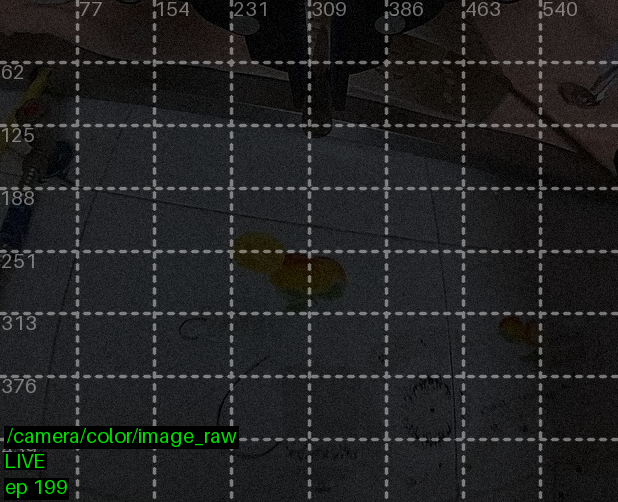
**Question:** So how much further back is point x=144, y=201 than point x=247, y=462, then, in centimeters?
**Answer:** 6.6

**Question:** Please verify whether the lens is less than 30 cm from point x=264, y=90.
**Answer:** no

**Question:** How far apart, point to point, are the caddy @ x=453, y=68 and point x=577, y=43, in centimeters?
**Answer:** 20.5

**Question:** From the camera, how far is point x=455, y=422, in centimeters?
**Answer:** 29.2

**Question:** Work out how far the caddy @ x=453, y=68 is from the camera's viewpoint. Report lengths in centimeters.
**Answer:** 34.0

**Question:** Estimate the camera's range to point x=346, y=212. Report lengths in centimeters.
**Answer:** 35.8

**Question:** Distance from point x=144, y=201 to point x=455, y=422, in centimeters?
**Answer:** 33.2

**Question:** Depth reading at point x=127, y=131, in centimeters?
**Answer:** 33.7

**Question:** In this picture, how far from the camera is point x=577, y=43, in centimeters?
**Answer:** 34.2

